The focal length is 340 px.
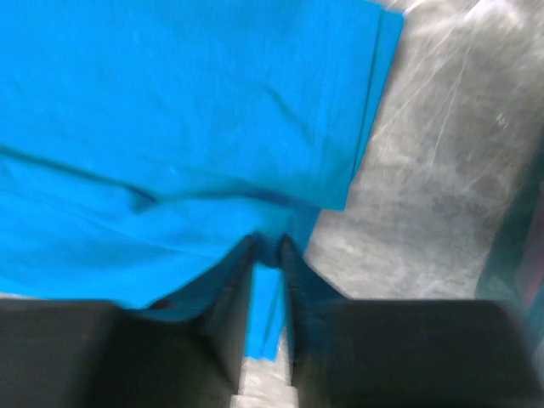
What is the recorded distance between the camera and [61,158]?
0.19 meters

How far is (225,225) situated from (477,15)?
15.3 cm

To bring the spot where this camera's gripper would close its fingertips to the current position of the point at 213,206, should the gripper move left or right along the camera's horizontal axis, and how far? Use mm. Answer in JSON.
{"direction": "left", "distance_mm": 30}

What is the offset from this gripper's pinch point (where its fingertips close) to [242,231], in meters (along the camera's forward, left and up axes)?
(0.034, 0.014, 0.002)

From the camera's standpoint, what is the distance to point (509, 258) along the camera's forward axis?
179 millimetres

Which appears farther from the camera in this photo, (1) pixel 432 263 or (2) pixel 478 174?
(1) pixel 432 263

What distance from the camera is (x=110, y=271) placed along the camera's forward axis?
21.2cm

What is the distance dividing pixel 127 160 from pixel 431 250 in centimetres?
17.7

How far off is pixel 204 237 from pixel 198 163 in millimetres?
43

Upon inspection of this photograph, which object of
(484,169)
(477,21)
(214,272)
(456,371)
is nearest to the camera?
(456,371)

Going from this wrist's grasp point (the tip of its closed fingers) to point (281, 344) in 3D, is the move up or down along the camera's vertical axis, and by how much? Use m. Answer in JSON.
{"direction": "down", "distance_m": 0.080}

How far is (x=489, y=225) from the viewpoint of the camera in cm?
17.7

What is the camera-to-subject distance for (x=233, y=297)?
84 millimetres

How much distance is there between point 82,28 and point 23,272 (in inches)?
6.40

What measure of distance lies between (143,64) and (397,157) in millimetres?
135

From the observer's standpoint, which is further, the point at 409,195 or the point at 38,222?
the point at 38,222

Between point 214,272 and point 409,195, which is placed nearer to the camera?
point 214,272

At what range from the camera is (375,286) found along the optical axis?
0.20 m

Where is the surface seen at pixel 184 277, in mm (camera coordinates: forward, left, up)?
(208, 59, -47)

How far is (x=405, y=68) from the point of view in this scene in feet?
0.50

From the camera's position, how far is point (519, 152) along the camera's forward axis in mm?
160

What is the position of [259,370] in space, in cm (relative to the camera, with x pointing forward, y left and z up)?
(24.4, 1.4, -12.3)

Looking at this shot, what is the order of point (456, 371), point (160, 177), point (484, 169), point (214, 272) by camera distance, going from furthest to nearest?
point (160, 177), point (484, 169), point (214, 272), point (456, 371)

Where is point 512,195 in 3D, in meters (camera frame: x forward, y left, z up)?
(0.169, -0.120, 0.003)

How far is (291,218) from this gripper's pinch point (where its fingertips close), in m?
0.03

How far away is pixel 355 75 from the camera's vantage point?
0.15 m

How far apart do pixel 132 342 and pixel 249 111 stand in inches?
5.66
